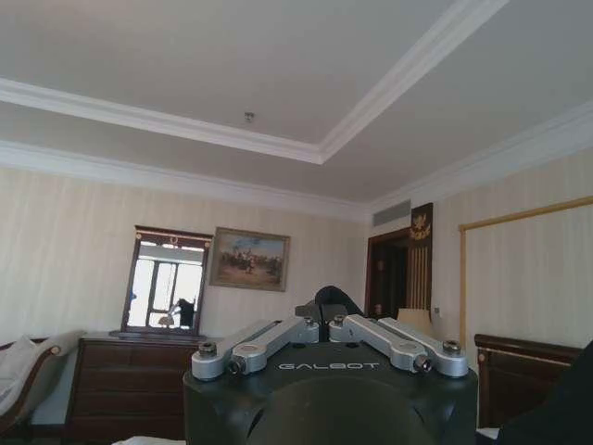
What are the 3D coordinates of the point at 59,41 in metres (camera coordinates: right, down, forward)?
(-1.319, -1.033, 2.019)

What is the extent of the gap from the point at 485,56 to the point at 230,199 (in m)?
2.77

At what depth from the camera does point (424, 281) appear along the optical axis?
10.408 feet

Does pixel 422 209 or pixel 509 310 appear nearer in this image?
pixel 509 310

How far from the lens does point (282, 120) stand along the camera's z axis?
108.64 inches

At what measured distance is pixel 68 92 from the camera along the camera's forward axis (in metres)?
2.56

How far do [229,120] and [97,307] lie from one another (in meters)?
2.12

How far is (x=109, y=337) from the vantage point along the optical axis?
9.813 ft

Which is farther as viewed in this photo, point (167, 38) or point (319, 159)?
point (319, 159)

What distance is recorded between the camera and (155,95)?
2527mm

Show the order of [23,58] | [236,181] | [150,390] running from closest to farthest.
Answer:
[23,58], [150,390], [236,181]

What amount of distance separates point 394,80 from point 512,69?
0.59 metres

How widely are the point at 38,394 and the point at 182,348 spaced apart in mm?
1045

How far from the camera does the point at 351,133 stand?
104.33 inches

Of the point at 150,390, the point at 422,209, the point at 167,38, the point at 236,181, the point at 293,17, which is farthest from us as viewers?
the point at 236,181

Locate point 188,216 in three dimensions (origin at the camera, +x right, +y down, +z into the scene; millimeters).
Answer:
(-1114, -108, 3749)

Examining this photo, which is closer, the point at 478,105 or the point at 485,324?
the point at 478,105

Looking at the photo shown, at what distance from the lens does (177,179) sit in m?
3.77

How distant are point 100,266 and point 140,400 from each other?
128.8 centimetres

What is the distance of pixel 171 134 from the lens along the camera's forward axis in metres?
2.83

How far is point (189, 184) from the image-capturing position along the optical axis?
3.80m

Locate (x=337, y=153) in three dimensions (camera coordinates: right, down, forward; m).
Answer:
(0.330, -0.598, 2.971)

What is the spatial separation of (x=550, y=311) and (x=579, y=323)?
6.51 inches
